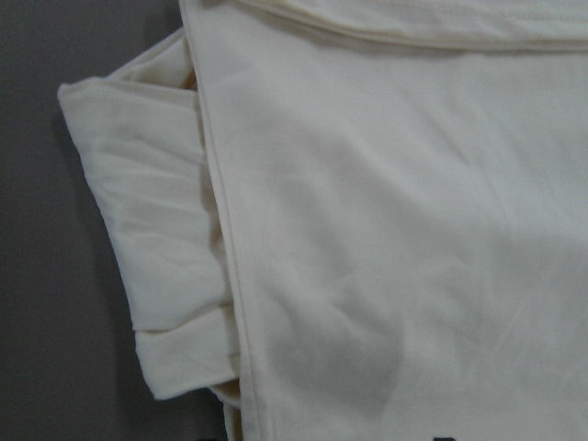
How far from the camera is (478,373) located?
0.612 feet

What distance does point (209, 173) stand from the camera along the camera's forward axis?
0.18m

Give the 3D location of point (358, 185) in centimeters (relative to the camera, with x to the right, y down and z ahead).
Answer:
(2.9, -1.7, 19.5)

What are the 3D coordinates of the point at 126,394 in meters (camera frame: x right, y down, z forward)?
(-0.068, 0.069, 0.172)

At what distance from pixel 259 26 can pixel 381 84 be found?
6.4cm

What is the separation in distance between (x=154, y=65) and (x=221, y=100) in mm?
33

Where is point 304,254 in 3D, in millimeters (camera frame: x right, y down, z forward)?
(4, 14, 184)

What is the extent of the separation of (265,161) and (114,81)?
0.238ft

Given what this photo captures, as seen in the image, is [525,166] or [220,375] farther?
[525,166]

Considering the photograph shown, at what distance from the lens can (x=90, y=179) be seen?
176 millimetres

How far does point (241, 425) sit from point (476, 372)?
0.10m

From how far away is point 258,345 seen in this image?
17.1 centimetres

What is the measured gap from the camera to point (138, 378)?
6.83 inches

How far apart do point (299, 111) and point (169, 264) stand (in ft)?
0.29

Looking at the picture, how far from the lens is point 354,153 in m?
0.20

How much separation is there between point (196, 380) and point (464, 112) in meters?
0.17

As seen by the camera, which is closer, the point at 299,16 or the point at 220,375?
the point at 220,375

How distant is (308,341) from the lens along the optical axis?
0.17m

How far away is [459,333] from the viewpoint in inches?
7.39

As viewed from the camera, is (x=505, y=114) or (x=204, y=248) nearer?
(x=204, y=248)

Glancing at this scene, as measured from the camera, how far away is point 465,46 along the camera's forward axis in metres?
0.21
